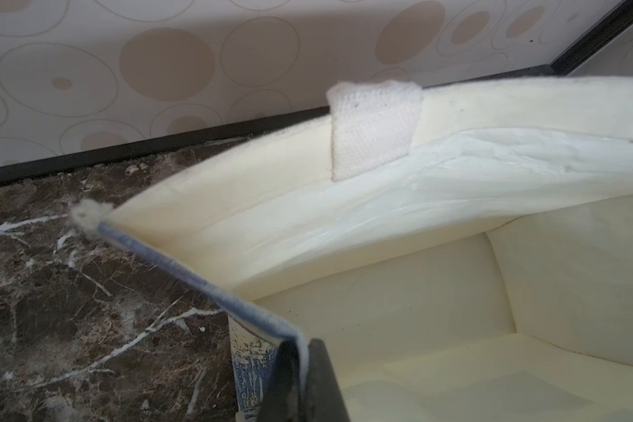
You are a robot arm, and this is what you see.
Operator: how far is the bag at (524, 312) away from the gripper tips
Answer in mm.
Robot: 380 mm
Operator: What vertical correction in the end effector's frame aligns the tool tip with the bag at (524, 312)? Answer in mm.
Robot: down 198 mm
